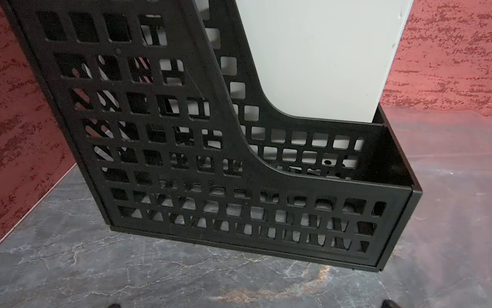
What's the depth of the point at <393, 35> in this frame?
a. 152.6 cm
b. 37.3 cm
c. 18.4 cm
d. 75.5 cm
Answer: c
What's the depth to the point at <60, 191>?
a. 29.6 cm
b. 7.4 cm
c. 18.6 cm
d. 11.7 cm
Answer: a
distance camera the point at <456, 111>
a. 43.8 cm
b. 151.4 cm
c. 281.6 cm
d. 81.4 cm
Answer: a
Which is the far one, the point at <38, 124> or the point at <392, 195>?
a. the point at <392, 195>
b. the point at <38, 124>
Answer: b
